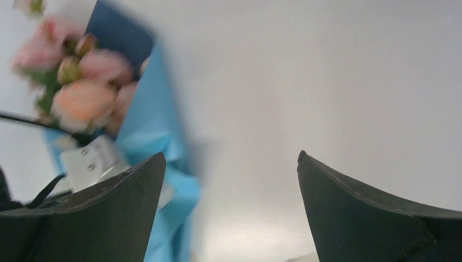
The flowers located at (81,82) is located 27.0 cm from the end effector's fingertips.
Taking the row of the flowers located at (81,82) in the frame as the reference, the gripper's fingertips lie below it.
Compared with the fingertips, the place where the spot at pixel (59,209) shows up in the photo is lower.
